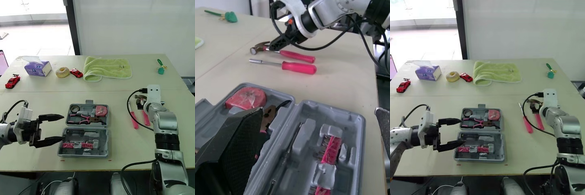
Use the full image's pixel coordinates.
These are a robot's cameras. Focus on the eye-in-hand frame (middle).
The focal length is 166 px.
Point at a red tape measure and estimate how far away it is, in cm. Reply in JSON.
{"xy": [245, 97], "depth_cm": 28.2}
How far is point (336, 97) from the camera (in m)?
0.340
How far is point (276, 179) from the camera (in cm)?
19.1
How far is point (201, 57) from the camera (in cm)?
42.7
